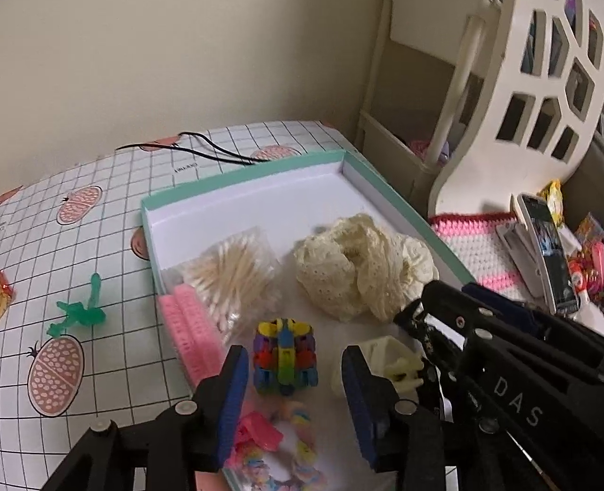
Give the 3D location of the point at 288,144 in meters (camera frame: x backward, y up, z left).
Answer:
(-0.377, 0.137, 0.018)

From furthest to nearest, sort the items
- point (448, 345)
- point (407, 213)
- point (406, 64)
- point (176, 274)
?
point (406, 64), point (407, 213), point (176, 274), point (448, 345)

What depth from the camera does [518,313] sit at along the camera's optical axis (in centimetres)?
11.7

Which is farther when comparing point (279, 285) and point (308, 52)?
point (308, 52)

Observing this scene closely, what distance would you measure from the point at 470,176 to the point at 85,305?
0.393m

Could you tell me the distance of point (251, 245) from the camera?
20.2 centimetres

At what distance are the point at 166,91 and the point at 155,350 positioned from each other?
37.2 cm

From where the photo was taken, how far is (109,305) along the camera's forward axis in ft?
0.618

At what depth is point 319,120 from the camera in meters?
0.491

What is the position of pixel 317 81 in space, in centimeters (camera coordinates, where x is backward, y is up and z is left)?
(-43.4, 27.9, -2.8)

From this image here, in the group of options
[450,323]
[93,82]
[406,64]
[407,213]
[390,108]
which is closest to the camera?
[450,323]

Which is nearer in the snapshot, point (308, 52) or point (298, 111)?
point (308, 52)

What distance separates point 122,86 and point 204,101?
133 millimetres

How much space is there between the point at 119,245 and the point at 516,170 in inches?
19.08

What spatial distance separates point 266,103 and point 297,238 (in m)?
0.299

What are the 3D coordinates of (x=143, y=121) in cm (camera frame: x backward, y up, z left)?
(-37.3, 20.0, 24.0)

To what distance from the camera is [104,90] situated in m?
0.307

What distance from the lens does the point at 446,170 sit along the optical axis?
27.0cm

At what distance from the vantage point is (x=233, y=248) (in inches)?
7.87

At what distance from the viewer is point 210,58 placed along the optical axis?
13.69 inches

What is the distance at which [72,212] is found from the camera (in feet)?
0.840

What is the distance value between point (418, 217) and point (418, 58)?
385 millimetres
